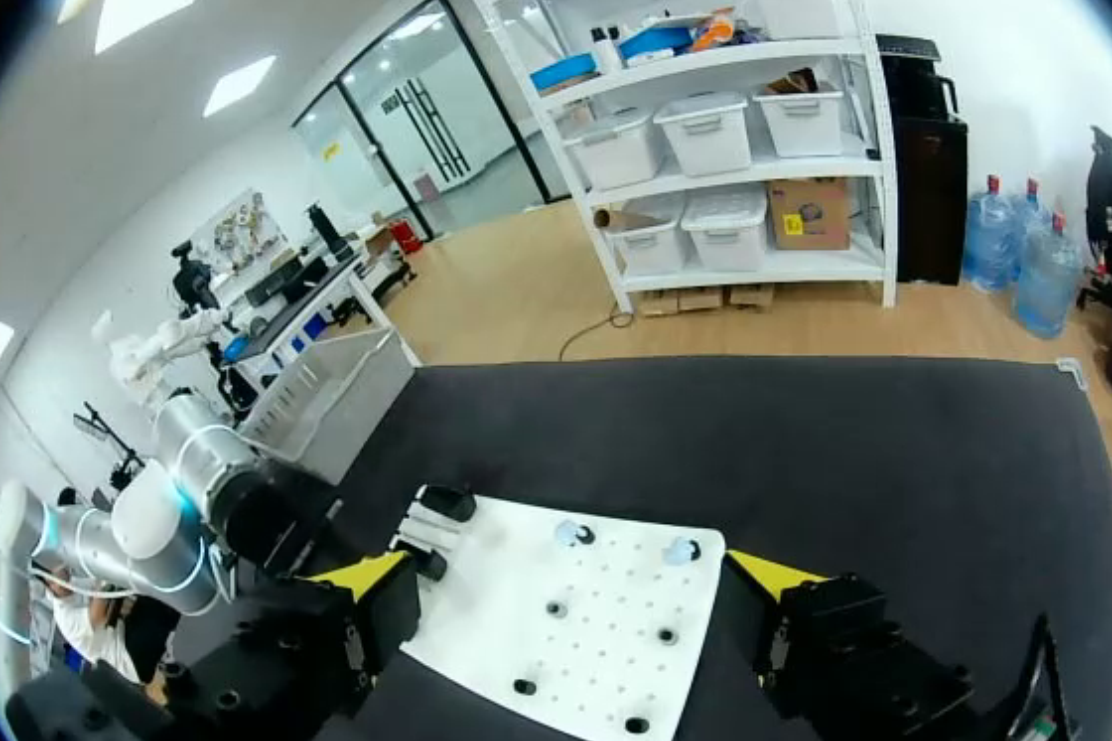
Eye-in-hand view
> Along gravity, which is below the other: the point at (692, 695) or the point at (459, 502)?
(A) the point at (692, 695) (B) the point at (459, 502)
(A) the point at (692, 695)
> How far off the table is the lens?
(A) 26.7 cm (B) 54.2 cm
(A) 26.7 cm
